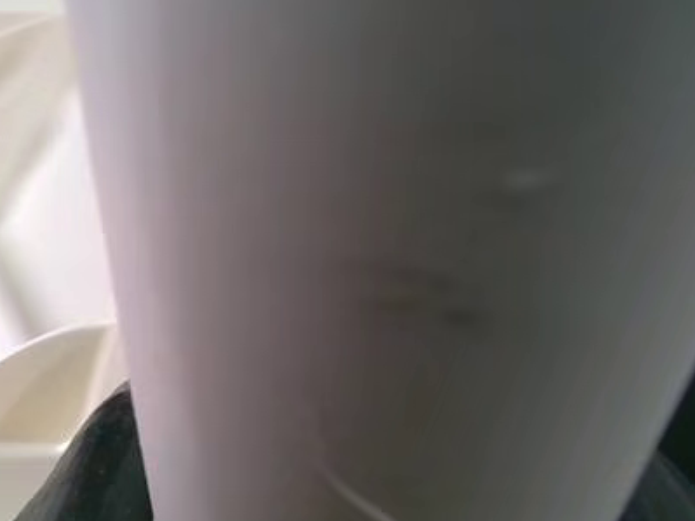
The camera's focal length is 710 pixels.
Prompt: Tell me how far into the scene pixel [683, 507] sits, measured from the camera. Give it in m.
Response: ~0.062 metres.

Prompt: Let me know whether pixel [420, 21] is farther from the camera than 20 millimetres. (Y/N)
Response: Y.

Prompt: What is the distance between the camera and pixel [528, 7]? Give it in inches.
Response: ~1.7 inches.

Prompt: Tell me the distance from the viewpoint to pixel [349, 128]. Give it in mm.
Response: ~45 millimetres.

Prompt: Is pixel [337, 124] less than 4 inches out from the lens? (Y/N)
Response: Y.

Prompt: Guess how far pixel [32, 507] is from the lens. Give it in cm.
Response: ~6.0 centimetres.

